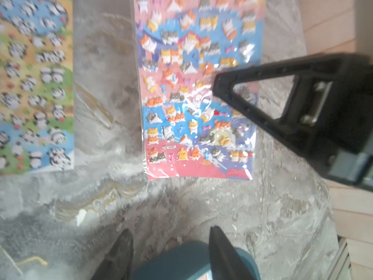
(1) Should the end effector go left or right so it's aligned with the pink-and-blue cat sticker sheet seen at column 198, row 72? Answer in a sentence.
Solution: With respect to the fingers, the pink-and-blue cat sticker sheet seen at column 198, row 72 is located on the right.
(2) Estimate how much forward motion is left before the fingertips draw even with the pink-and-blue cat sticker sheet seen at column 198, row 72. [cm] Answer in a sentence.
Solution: The approach depth from the fingertips to the pink-and-blue cat sticker sheet seen at column 198, row 72 is about 8.5 centimeters.
